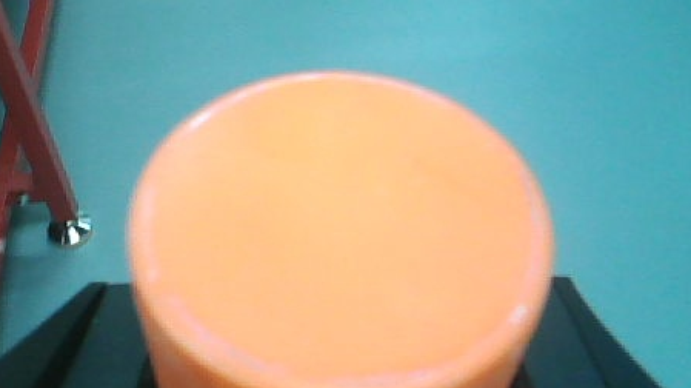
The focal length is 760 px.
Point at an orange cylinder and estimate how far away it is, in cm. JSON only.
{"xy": [340, 225], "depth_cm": 9.9}
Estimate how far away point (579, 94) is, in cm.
164.4
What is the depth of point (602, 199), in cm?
144.5
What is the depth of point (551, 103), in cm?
162.6
